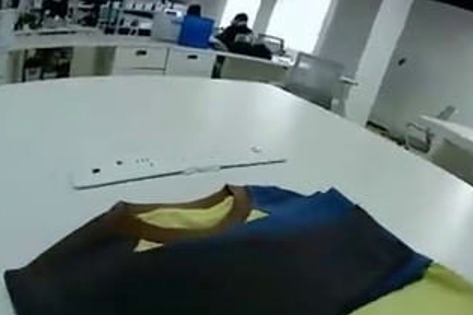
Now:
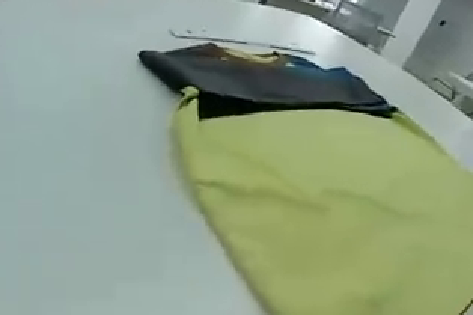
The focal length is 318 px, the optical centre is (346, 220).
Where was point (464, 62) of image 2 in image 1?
[432, 99]
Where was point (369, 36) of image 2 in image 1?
[332, 89]
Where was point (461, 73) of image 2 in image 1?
[432, 113]
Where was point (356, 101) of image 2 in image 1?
[375, 278]
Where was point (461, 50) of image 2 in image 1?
[426, 86]
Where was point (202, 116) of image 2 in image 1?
out of view
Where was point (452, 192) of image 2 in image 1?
out of view
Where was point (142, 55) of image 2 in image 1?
[11, 278]
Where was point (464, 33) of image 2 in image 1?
[426, 68]
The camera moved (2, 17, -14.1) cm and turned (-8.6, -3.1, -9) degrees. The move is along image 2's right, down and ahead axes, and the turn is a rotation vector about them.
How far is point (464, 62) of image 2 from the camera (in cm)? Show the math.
In image 1: (432, 99)
Lens distortion: too large to triangulate
Depth by eye ≈ 425.0 cm
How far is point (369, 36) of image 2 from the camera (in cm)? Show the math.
In image 1: (332, 89)
Lens distortion: too large to triangulate
Depth by eye ≈ 261.2 cm
